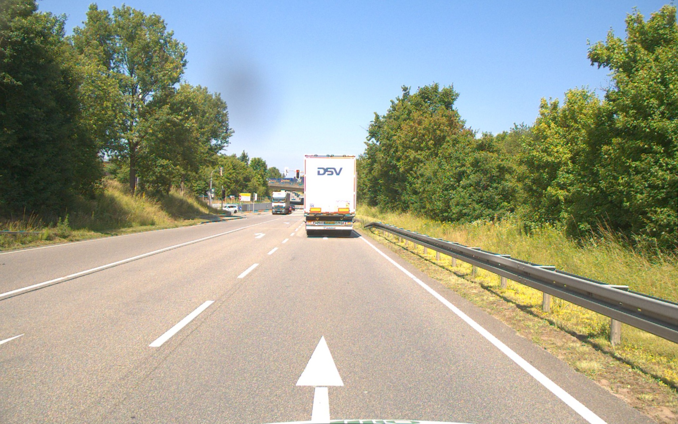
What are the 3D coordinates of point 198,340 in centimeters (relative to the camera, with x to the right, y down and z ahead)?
(-165, 143, 645)

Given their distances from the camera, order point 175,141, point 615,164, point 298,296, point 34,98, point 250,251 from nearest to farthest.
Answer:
1. point 298,296
2. point 615,164
3. point 250,251
4. point 34,98
5. point 175,141

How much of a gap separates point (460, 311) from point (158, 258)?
33.8 feet

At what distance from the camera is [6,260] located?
1477 cm

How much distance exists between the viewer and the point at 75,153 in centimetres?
2869

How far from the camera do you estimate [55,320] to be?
7.45m

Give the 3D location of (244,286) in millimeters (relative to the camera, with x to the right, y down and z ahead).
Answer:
(-1907, 1414, 10920)

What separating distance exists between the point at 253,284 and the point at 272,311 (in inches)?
116

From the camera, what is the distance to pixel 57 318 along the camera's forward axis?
7.69m

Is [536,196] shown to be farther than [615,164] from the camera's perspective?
Yes

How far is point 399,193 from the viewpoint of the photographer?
4960 centimetres

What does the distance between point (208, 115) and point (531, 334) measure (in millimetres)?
60269

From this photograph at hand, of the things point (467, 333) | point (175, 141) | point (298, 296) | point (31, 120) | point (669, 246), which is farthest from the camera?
point (175, 141)

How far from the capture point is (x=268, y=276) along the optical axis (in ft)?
41.0

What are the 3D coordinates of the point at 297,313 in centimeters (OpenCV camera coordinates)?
(-68, 145, 825)

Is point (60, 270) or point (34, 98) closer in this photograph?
point (60, 270)

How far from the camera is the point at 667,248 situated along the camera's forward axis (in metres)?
11.0

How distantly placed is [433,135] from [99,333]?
43.0 m

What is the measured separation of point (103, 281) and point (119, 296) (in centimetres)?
206

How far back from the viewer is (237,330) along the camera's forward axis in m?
6.98

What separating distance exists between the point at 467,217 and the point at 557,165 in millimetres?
9273

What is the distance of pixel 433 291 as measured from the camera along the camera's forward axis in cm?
1047

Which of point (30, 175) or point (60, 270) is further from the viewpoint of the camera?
point (30, 175)
